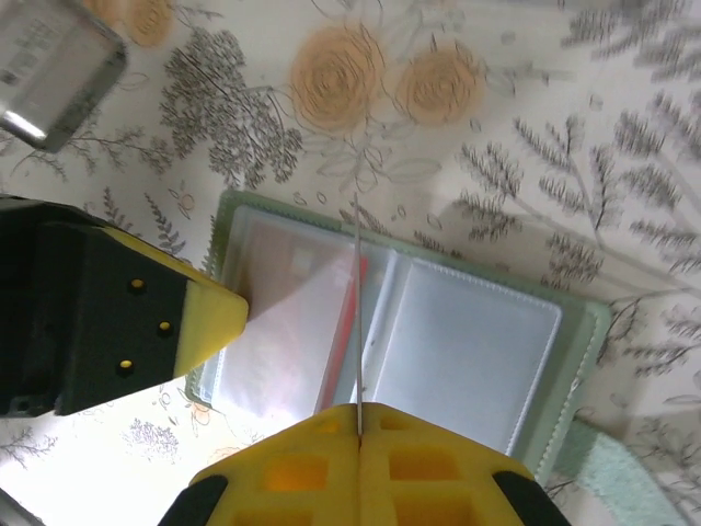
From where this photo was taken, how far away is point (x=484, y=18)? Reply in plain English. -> The camera is 14.5 centimeters from point (x=484, y=18).
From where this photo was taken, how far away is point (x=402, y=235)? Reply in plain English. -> The camera is 16.6 centimeters from point (x=402, y=235).
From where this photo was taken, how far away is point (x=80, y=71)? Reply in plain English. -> The camera is 11.7 centimeters from point (x=80, y=71).
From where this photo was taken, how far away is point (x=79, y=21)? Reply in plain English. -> The camera is 11.4 centimeters from point (x=79, y=21).
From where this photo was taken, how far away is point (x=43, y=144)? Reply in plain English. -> The camera is 12.1 centimeters from point (x=43, y=144).
